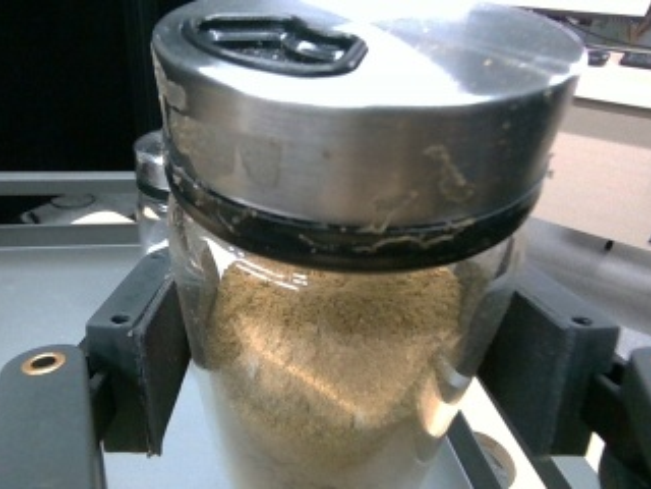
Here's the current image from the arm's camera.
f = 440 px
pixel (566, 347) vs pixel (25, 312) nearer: Pixel (566, 347).
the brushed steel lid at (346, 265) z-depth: 5.4 cm.
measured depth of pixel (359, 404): 6.7 cm.
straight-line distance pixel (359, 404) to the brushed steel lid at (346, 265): 2.5 cm.
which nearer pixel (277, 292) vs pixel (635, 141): Pixel (277, 292).
